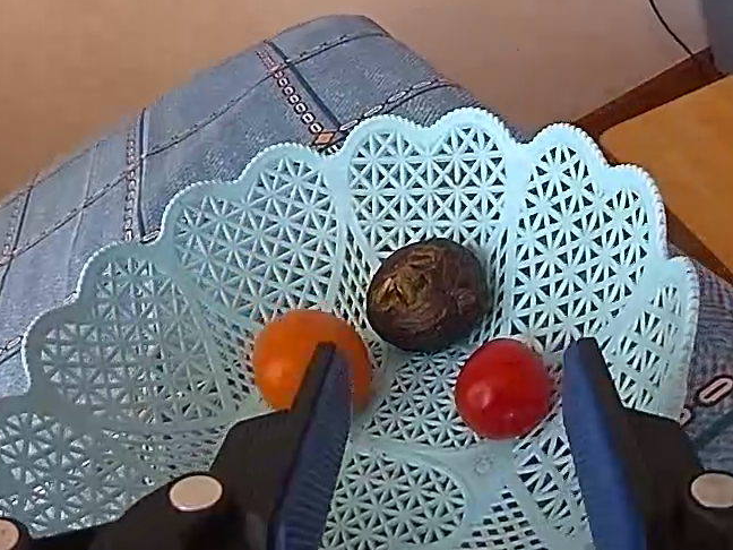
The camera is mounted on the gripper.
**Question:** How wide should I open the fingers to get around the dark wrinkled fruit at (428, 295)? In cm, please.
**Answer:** 4.0 cm.

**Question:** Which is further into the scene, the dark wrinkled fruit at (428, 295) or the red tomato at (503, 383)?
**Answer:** The dark wrinkled fruit.

